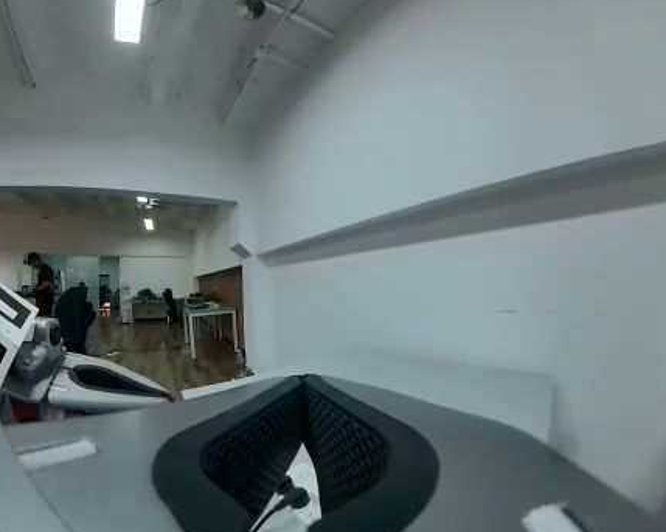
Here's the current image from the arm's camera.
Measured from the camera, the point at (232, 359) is 338.8 centimetres away.
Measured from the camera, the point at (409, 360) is 110.1 centimetres away.
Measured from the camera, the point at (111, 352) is 288.4 centimetres away.
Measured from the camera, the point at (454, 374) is 86.2 centimetres away.
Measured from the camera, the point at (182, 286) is 536.6 centimetres away.
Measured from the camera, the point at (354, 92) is 133.0 centimetres away.
